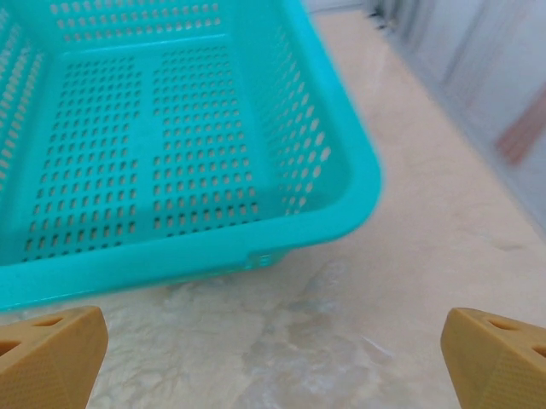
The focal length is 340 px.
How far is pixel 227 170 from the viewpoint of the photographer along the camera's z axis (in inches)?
10.58

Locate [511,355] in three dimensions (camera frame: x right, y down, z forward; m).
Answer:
(0.049, 0.031, 0.068)

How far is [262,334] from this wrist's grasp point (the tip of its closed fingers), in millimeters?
120

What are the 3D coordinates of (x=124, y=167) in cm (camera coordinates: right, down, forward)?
(-12.1, -2.9, 27.6)

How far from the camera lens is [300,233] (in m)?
0.124

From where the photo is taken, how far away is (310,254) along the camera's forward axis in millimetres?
233

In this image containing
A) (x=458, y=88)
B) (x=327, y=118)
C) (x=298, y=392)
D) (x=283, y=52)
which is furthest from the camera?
(x=458, y=88)

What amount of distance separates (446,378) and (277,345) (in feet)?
0.322

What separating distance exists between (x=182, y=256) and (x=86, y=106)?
266 mm

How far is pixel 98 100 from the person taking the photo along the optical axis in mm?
321

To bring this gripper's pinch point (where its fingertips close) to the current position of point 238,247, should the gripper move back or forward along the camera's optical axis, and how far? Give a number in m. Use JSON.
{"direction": "forward", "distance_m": 0.027}

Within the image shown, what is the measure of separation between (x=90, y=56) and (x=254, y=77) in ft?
0.626

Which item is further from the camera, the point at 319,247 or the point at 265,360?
the point at 319,247

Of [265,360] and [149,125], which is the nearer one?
[265,360]

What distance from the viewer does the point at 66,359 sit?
0.079 meters

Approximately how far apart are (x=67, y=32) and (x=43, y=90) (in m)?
0.070

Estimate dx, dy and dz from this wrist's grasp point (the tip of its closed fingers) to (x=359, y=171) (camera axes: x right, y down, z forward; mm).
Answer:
(36, -47, 47)

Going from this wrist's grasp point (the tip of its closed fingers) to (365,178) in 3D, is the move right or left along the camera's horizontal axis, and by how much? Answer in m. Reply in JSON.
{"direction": "right", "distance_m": 0.038}

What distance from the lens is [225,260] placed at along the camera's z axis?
11.8 centimetres

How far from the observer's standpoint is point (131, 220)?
245mm

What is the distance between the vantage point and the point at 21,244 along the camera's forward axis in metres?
0.234

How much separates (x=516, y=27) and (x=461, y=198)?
17.9cm

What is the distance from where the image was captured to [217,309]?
213 mm

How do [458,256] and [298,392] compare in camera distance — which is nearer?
[298,392]

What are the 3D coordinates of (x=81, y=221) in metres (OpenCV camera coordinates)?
(-0.140, 0.014, 0.246)

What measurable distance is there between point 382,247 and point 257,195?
3.85 inches

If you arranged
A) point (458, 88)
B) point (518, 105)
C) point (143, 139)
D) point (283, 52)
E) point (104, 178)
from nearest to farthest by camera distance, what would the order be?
1. point (283, 52)
2. point (104, 178)
3. point (143, 139)
4. point (518, 105)
5. point (458, 88)
